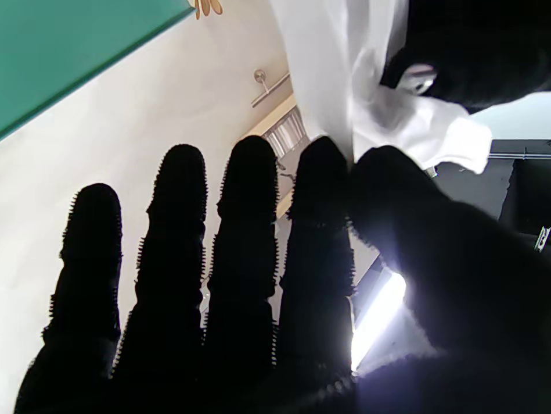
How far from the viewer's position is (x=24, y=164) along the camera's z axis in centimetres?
47.8

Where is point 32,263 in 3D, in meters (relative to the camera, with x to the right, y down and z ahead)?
(-0.435, 0.102, 0.513)

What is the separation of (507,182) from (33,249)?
3.344 metres

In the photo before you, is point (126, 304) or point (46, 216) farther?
point (126, 304)

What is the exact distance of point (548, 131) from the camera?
9.020 ft

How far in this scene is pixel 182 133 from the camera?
640mm

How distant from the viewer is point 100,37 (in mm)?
181

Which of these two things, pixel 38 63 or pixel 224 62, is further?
pixel 224 62

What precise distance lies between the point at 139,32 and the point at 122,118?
1.397 ft

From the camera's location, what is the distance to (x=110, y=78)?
54.1cm

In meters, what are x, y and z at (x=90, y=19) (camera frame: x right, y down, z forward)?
(-0.111, -0.114, 0.177)

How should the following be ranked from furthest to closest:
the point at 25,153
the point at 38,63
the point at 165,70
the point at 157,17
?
the point at 165,70 → the point at 25,153 → the point at 157,17 → the point at 38,63

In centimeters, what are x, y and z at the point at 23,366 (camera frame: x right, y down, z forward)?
(-46.2, 29.5, 52.1)

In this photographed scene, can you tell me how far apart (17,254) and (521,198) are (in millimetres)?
3489

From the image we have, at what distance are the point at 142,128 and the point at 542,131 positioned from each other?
10.548ft

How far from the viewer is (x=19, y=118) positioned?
16.6 cm

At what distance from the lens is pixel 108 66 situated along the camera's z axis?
0.186 m

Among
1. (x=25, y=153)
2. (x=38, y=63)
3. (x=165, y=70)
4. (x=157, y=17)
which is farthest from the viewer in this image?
(x=165, y=70)

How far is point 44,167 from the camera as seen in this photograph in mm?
498

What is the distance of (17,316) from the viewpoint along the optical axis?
0.508m

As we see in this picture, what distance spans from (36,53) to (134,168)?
0.451 metres

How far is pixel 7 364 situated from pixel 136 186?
0.395 m

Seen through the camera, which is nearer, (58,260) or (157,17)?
(157,17)
